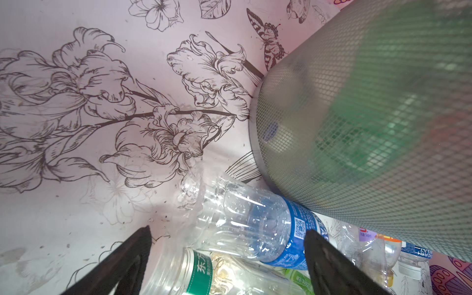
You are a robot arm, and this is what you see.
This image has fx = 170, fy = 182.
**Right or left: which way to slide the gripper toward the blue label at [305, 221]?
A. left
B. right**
B.

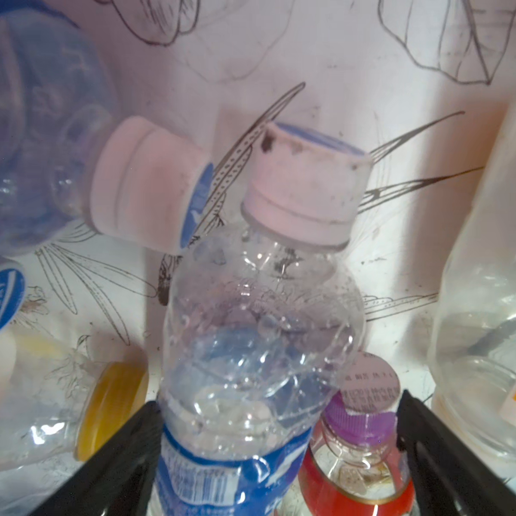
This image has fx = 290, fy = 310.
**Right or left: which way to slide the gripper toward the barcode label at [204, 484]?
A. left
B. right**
A.

